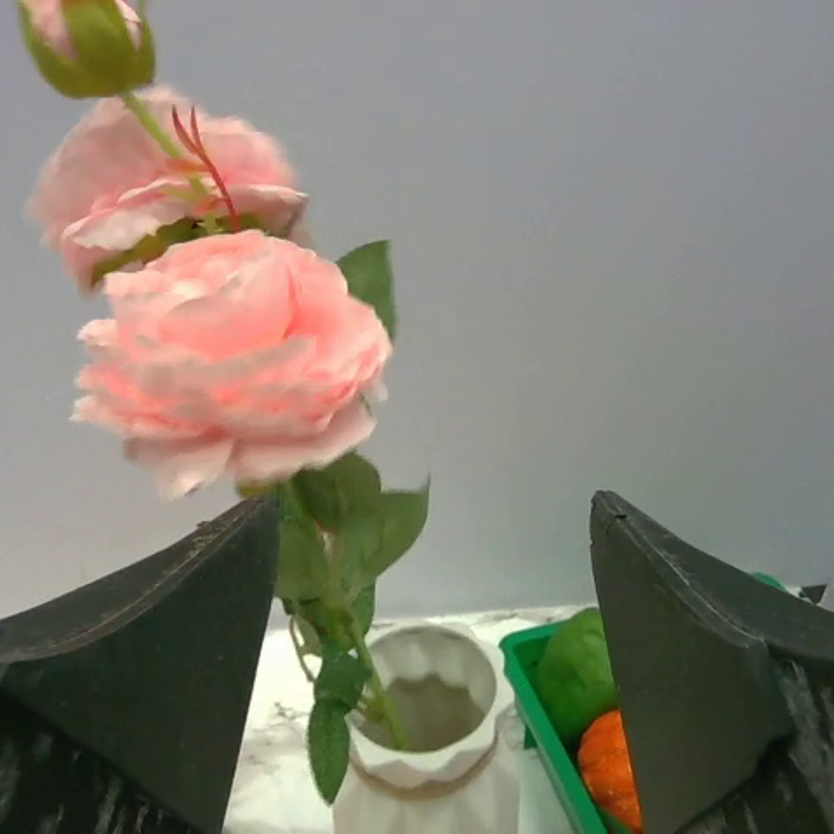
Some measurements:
How far off is the marble from whoever took this picture?
A. 45.9 cm
B. 24.6 cm
Answer:
A. 45.9 cm
Is the target, the marble, left or right of where the fingers are?
A. left
B. right
Answer:
A. left
